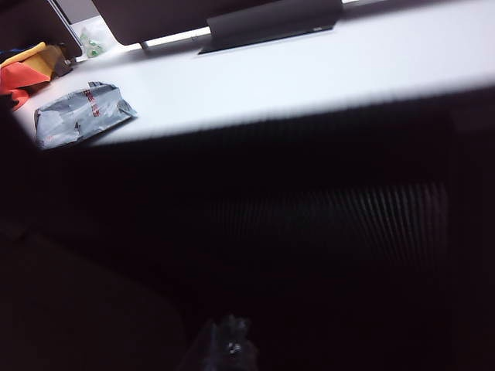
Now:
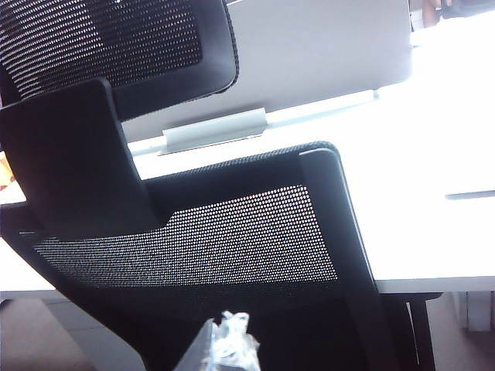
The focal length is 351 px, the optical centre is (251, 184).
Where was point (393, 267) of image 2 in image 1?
out of view
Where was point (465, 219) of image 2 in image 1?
out of view
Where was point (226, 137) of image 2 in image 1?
[284, 29]
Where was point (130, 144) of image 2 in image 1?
[170, 37]
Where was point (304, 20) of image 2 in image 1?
out of view
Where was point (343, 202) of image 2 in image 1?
out of view
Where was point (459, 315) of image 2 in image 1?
out of view
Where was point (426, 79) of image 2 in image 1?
out of view
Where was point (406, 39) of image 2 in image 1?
out of view
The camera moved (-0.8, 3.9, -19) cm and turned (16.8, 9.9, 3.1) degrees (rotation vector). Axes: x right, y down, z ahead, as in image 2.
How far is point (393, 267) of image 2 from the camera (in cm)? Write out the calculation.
In image 1: out of view, so can't triangulate
Depth ≈ 45.4 cm
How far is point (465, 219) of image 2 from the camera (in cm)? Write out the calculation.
In image 1: out of view, so can't triangulate
Depth ≈ 48.9 cm
